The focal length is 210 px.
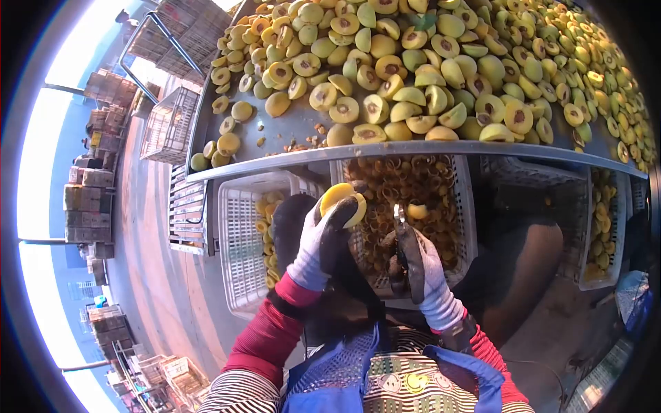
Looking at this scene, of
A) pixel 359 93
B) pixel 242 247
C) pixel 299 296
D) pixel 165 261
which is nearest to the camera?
pixel 299 296

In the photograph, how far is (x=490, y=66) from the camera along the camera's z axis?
0.266 m

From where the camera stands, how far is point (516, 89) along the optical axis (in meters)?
0.260

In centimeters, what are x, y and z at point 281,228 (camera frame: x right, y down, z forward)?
(-11.6, 3.2, 40.9)

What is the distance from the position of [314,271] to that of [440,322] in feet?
0.639

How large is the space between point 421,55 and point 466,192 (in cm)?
33.2

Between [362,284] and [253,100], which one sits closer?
[362,284]

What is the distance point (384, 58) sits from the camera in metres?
0.340

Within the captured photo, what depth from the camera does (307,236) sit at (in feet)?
0.941

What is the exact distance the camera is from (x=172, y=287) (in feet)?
4.477

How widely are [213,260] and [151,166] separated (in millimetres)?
1509

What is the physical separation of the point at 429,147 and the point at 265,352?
1.364ft

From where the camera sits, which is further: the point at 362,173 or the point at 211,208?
the point at 211,208

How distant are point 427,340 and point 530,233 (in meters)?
0.251

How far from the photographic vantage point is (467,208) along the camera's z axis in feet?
1.465

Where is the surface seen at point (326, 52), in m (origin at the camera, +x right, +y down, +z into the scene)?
(-0.031, -0.360, 0.375)

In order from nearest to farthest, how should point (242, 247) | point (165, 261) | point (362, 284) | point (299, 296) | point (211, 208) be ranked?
1. point (299, 296)
2. point (362, 284)
3. point (242, 247)
4. point (211, 208)
5. point (165, 261)

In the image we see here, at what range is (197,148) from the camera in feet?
1.794

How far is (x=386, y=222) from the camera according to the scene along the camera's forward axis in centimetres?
66.1

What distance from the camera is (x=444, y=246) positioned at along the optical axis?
58.4 centimetres

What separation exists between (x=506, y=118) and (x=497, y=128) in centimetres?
5.5

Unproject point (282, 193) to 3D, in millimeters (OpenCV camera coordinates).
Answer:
(-251, -82, 894)

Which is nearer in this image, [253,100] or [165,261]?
[253,100]
